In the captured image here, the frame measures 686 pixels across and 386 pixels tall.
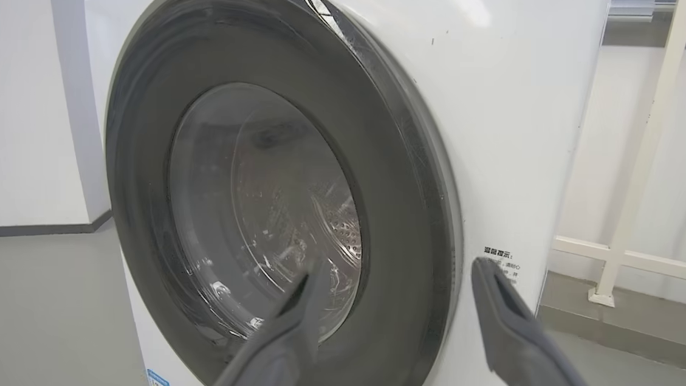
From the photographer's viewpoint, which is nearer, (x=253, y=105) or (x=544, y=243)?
(x=544, y=243)

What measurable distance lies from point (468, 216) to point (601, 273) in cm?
102.4

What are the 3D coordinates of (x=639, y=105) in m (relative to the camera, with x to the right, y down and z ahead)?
(0.828, -0.253, 0.947)

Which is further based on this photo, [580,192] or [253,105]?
[580,192]

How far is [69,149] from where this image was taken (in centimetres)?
174.2

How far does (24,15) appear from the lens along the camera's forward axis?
1.642 metres

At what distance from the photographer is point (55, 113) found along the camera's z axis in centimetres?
171.5

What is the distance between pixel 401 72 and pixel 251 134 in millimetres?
243

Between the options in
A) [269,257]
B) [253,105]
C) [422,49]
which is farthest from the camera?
[269,257]

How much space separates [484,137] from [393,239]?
106 millimetres

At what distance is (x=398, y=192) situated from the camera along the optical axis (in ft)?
0.902

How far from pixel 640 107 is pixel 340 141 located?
1.063 meters

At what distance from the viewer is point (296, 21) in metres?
0.294

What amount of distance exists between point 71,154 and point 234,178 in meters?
1.617

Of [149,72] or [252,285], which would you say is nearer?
[149,72]

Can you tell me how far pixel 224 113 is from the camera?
1.495 ft

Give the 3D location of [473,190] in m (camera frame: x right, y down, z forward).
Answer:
(0.103, -0.003, 0.280)

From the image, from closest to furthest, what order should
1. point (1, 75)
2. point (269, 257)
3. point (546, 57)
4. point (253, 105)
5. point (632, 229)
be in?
point (546, 57)
point (253, 105)
point (269, 257)
point (632, 229)
point (1, 75)

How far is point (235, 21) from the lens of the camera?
1.108 ft

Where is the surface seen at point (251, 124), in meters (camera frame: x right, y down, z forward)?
(-0.106, -0.079, 0.454)

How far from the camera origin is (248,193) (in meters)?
0.508

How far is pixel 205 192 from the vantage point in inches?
20.94

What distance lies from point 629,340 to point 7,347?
1.654 m
